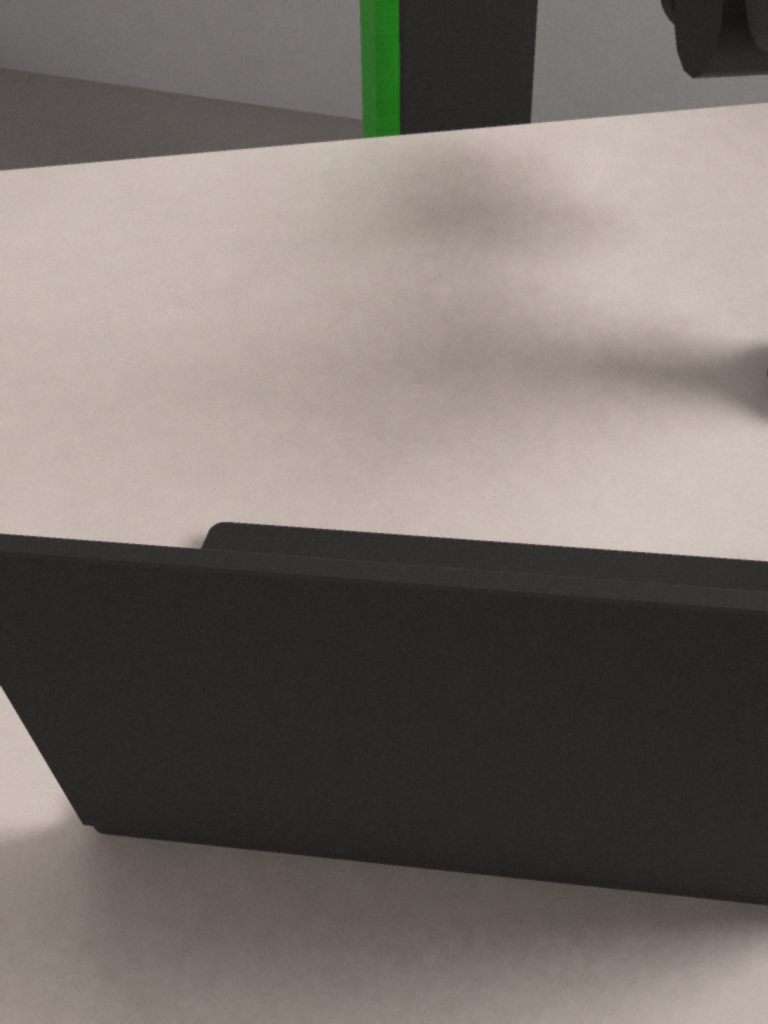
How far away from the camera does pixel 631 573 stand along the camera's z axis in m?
0.61

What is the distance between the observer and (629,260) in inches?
37.65

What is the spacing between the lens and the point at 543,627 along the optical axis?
329 mm

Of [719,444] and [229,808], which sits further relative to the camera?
[719,444]

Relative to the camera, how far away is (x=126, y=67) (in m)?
3.94

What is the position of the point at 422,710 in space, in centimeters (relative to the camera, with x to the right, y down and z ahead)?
(1.2, 6.4, 37.4)

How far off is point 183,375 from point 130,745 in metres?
0.43

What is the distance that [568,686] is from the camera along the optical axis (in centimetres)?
35.1

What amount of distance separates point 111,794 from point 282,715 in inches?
4.32

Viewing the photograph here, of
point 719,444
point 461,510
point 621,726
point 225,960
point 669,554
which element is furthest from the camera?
point 719,444

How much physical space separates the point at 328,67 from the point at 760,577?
3.33 m

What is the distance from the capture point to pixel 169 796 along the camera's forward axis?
45.3 centimetres

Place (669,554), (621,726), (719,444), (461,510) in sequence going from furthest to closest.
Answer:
1. (719,444)
2. (461,510)
3. (669,554)
4. (621,726)

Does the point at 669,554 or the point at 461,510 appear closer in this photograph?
the point at 669,554

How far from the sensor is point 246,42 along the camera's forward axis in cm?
368.0

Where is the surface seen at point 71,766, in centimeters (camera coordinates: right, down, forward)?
(-11.9, 9.7, 44.3)

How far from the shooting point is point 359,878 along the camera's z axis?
18.63 inches

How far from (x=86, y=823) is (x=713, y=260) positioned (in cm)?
69.8

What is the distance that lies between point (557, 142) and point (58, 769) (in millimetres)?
936

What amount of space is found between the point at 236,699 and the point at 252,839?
0.379 feet

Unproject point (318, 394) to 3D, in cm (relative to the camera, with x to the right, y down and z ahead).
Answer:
(-4.4, -7.9, 78.8)

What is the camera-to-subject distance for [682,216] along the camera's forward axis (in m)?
1.03
